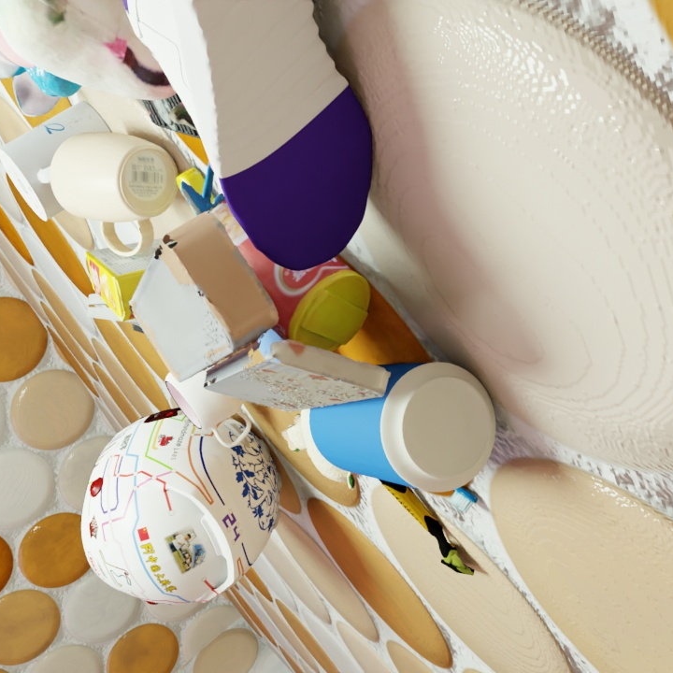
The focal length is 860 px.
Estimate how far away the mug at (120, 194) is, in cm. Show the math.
Endpoints: (50, 189), (178, 189)
True span ≈ 11.5 cm
Span in the image = 178 - 50 = 128 px
Depth = focal length · true span / span in the image = 860 · 11.5 / 128 = 77.3 cm
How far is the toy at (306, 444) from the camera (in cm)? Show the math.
Endpoints: (299, 412), (351, 488)
True span ≈ 8.5 cm
Span in the image = √((351 - 299)² + (488 - 412)²) = 92 px
Depth = focal length · true span / span in the image = 860 · 8.5 / 92 = 79.5 cm
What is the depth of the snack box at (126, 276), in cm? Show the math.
Endpoints: (159, 240), (117, 319)
True span ≈ 8.5 cm
Span in the image = √((159 - 117)² + (319 - 240)²) = 89 px
Depth = focal length · true span / span in the image = 860 · 8.5 / 89 = 82.1 cm
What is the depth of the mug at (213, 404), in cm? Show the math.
Endpoints: (168, 373), (244, 439)
True span ≈ 11.9 cm
Span in the image = √((244 - 168)² + (439 - 373)²) = 101 px
Depth = focal length · true span / span in the image = 860 · 11.9 / 101 = 101.3 cm
